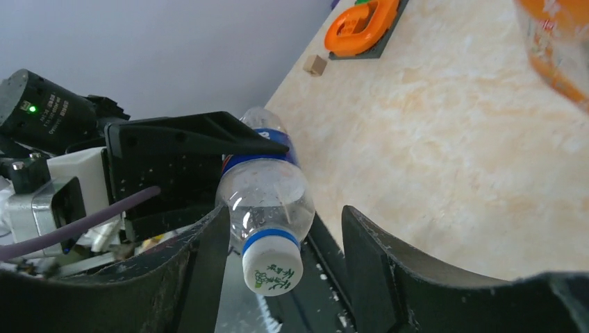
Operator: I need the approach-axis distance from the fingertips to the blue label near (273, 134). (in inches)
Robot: 4.5 inches
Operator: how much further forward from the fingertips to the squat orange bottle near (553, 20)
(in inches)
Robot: 4.4 inches
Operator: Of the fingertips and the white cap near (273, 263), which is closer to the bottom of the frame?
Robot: the white cap near (273, 263)
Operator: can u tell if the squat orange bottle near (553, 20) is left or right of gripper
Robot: right
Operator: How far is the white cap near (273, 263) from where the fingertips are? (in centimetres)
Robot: 2.9 centimetres
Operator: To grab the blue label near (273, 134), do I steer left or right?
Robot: left
